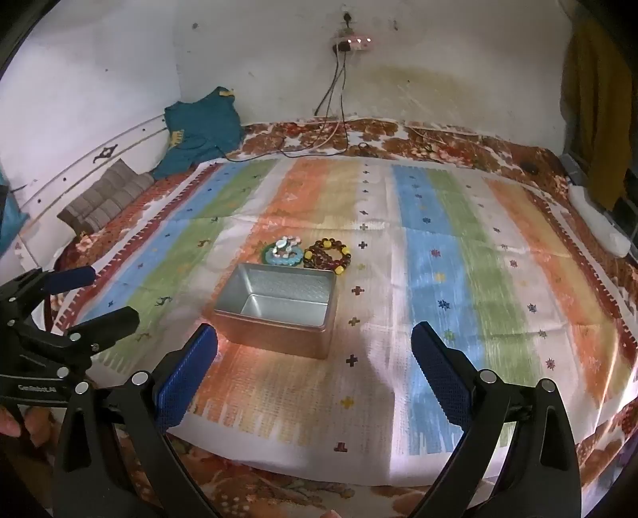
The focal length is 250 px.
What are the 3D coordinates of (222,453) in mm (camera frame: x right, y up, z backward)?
(-102, -206, -185)

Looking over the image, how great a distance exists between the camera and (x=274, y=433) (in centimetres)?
21.2

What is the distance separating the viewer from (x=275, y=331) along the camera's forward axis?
0.882ft

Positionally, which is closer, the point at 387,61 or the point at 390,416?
the point at 390,416

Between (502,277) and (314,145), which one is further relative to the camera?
(314,145)

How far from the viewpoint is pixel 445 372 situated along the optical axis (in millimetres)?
77

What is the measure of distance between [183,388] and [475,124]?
130.3cm

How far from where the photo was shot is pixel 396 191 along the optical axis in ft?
1.997

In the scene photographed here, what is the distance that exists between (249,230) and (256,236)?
0.027 m

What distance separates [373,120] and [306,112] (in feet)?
1.086

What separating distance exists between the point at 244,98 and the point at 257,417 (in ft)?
4.404

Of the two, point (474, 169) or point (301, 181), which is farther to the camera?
point (474, 169)

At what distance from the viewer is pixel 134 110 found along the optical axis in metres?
0.769

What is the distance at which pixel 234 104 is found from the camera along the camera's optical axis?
1065 millimetres

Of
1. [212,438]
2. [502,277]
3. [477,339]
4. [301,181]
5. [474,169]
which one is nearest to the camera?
[212,438]

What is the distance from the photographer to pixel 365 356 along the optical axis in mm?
281

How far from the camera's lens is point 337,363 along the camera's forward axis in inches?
11.24

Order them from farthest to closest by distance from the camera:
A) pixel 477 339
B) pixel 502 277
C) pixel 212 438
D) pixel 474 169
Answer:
pixel 474 169 > pixel 502 277 > pixel 477 339 > pixel 212 438

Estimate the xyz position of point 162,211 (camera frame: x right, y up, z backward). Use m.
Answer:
(-0.467, 0.147, -0.621)

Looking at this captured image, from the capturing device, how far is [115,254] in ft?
1.539

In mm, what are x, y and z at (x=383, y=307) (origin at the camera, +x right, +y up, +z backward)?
(93, -67, -339)

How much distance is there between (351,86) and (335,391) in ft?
3.792

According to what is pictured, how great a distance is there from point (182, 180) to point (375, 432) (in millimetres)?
935
